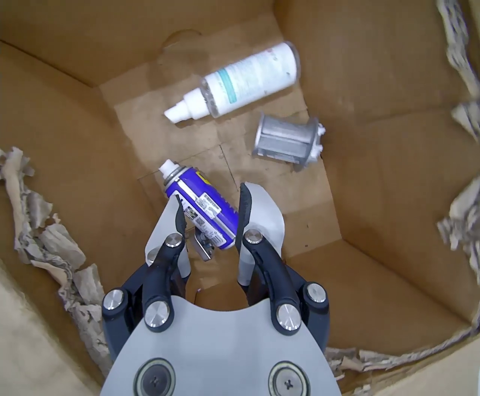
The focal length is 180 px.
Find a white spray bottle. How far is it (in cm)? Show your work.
Pixel: (246, 78)
Endpoints: (165, 116), (298, 59)
Apparent size = √((298 − 165)² + (116 − 59)²) = 145 px
Physical size ≈ 14.4 cm
Distance = focal length × physical size / apparent size = 180 × 14.4 / 145 = 17.9 cm
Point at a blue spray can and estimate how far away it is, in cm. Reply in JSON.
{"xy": [205, 203], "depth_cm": 18.7}
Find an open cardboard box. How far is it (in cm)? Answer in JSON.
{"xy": [375, 74], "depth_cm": 10.5}
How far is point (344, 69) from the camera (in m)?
0.129
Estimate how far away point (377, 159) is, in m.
0.136
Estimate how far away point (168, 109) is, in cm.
20.9
